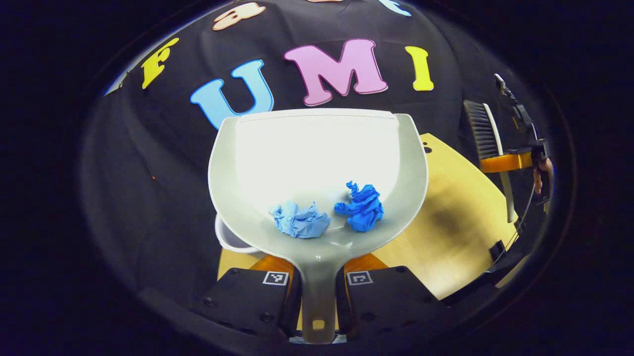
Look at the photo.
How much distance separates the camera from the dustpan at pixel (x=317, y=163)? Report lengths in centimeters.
12.8 centimetres

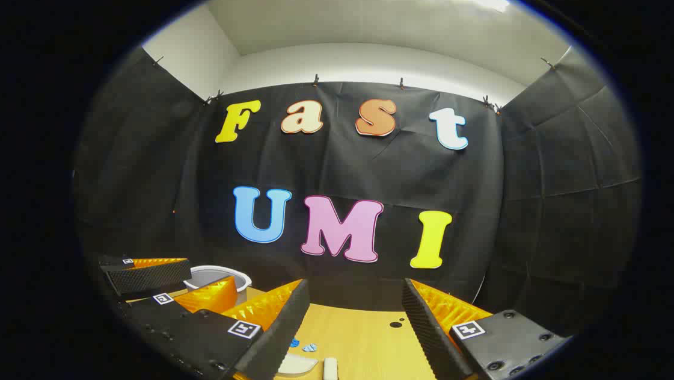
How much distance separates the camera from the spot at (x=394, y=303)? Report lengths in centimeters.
73.1 centimetres

